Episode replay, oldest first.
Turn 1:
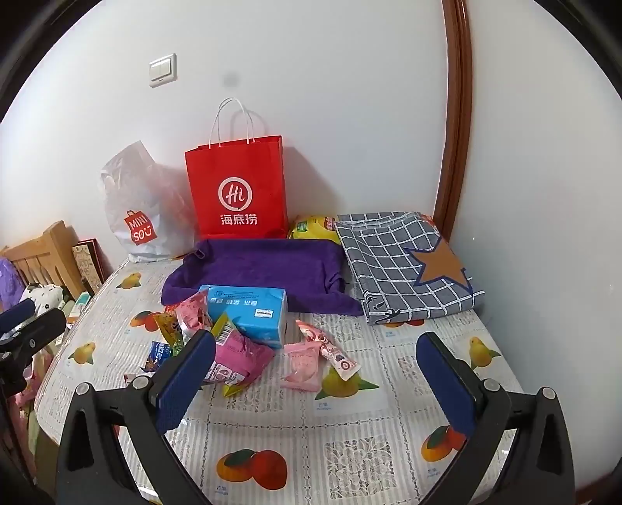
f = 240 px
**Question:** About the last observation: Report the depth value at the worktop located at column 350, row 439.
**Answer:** ~228mm

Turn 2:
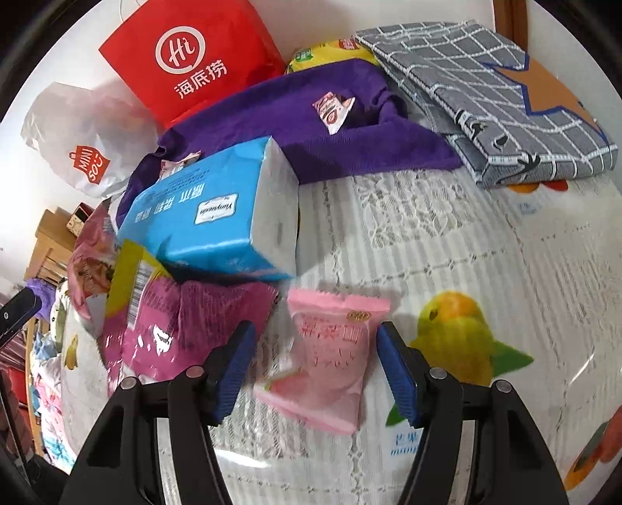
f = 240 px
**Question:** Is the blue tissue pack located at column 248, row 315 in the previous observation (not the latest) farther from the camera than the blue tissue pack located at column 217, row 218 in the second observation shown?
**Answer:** Yes

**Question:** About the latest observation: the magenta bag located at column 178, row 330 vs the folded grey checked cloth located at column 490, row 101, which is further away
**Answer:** The folded grey checked cloth

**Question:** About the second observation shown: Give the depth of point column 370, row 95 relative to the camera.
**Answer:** ~166mm

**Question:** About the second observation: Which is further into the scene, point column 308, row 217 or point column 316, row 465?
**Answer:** Point column 308, row 217

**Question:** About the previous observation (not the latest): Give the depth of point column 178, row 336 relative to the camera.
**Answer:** ~311mm

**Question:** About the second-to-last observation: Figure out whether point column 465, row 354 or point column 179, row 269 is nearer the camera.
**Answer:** Point column 465, row 354

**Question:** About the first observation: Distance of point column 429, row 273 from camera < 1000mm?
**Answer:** Yes

